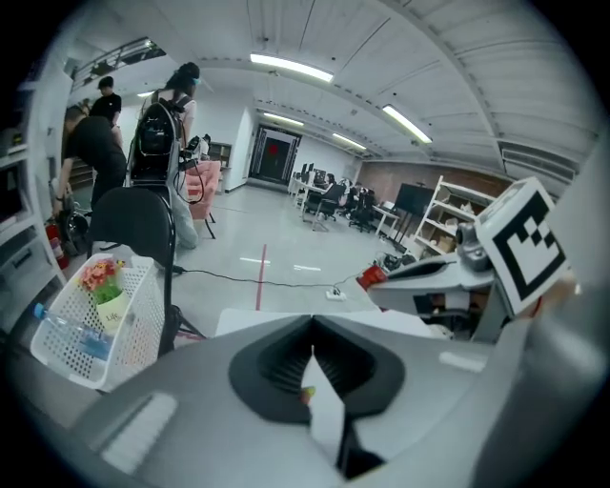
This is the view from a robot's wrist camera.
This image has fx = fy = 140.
Which sits further from the lens, point (307, 373) or point (372, 229)? Return JSON. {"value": "point (372, 229)"}
Given point (255, 221) and point (355, 198), return the one closer to the camera. Return JSON. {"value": "point (255, 221)"}
Which one is closer to the lens, point (216, 234) or point (275, 203), in this image? Return JSON. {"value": "point (216, 234)"}
Measure point (372, 229) to point (216, 234), straight line. Use m. Return JSON. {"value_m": 4.36}
What distance separates point (429, 216) from point (255, 221) in m? Return JSON. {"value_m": 3.86}
What's the depth of point (429, 216) in this frame in m? Return JSON. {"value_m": 2.86}
